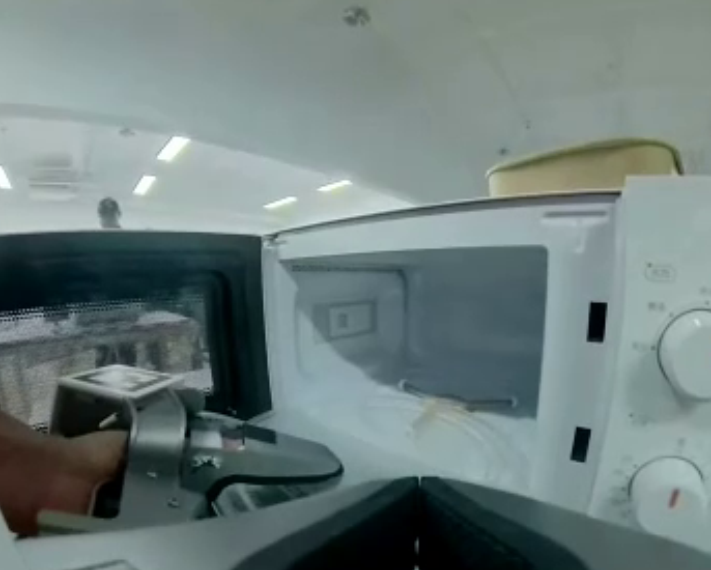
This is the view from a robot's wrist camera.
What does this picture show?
A wrist-camera view of an open white microwave, with a hand-held grey gripper in front of its door.
Camera distance of the dials near [701, 359]?
8.7cm
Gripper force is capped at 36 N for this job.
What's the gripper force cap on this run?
36 N
the spot at pixel [571, 88] further than 200cm from cam
Answer yes or no.
yes
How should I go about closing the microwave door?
Clear the gripper away first, then swing it shut gently.
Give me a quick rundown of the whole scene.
A white microwave stands open with its dark-framed door swung to the left and two round knobs on the right-hand panel. A hand is holding a grey gripper device in front of the door, and a pale yellowish container sits on top of the microwave. Behind it is a bright white room with ceiling lights and someone's head just visible over the door.
Depth to the spot at pixel [471, 123], please.
351.3cm
